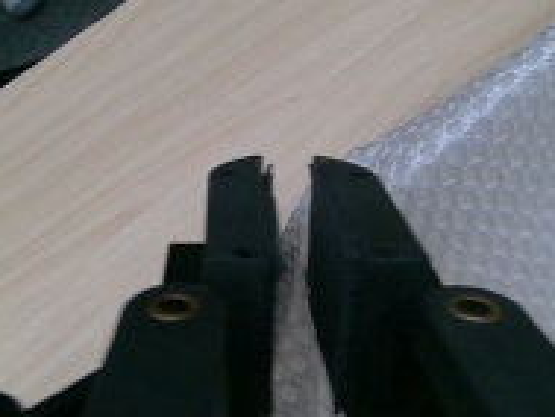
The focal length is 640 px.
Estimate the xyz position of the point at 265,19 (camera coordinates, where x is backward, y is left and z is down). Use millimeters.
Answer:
(-330, 6, -98)

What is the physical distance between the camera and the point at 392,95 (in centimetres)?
29.8

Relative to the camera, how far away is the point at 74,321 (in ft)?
0.908

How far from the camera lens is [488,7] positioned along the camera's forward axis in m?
0.310

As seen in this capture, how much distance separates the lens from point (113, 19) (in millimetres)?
350

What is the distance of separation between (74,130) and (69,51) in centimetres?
5.4

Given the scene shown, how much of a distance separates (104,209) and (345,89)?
0.417 feet

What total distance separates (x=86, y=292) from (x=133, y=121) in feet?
0.293

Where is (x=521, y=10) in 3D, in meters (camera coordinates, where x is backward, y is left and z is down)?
(-0.305, -0.114, -0.093)

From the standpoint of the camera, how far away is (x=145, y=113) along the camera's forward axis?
0.318 meters

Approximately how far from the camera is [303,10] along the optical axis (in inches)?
12.90

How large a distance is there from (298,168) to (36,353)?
0.465 feet

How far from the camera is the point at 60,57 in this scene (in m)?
0.345

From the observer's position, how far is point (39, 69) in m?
0.345

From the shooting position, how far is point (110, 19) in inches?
13.78

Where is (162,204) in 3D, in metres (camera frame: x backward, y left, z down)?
(-0.294, 0.053, -0.002)

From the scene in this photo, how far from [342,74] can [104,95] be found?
123 millimetres

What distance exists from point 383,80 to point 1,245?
0.198 meters
